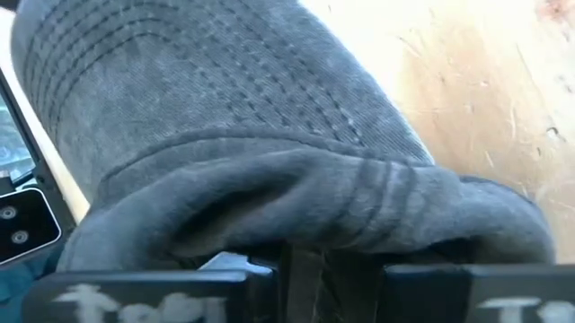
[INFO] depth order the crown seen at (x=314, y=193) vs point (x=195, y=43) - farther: point (x=195, y=43)
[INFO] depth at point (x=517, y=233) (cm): 7
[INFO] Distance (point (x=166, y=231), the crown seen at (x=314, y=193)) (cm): 4
